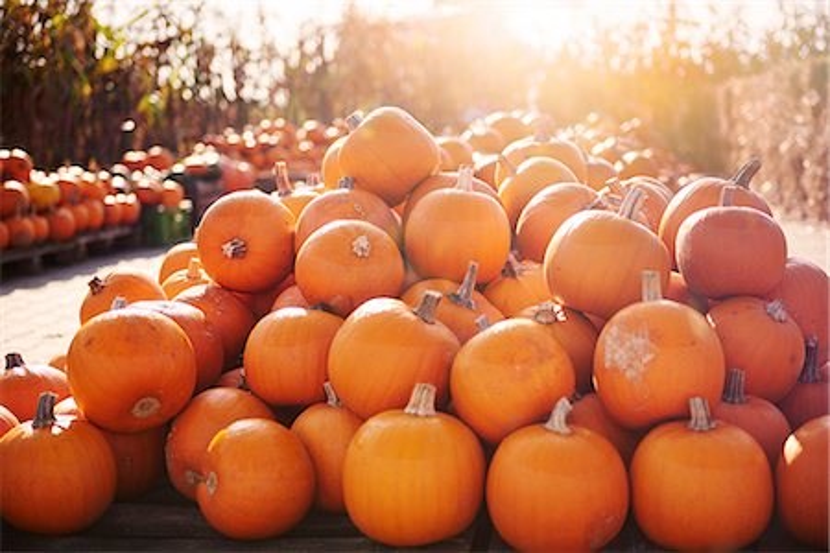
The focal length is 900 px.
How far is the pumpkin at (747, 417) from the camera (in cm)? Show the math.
Opposite edges: (725, 381), (789, 434)
True size ≈ 18.5 cm
Size in pixels = √((789 - 725)² + (434 - 381)²) = 83 px
Distance = focal length × true size / size in pixels = 900 × 18.5 / 83 = 200.6 cm
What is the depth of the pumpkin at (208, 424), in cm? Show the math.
Opposite edges: (258, 398), (172, 485)
True size ≈ 29.8 cm
Size in pixels = √((258 - 172)² + (485 - 398)²) = 122 px
Distance = focal length × true size / size in pixels = 900 × 29.8 / 122 = 219.8 cm
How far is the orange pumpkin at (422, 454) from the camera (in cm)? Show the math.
Opposite edges: (416, 384), (415, 546)
True size ≈ 33.5 cm
Size in pixels = √((416 - 415)² + (546 - 384)²) = 162 px
Distance = focal length × true size / size in pixels = 900 × 33.5 / 162 = 186.1 cm
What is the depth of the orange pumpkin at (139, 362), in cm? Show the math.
Opposite edges: (66, 369), (196, 369)
True size ≈ 31.2 cm
Size in pixels = 196 - 66 = 130 px
Distance = focal length × true size / size in pixels = 900 × 31.2 / 130 = 216.0 cm
